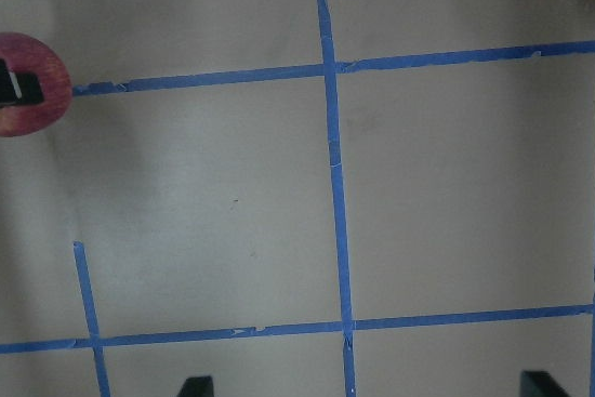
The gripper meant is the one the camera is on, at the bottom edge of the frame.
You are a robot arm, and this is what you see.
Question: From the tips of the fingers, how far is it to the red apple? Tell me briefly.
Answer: Approximately 36.0 cm.

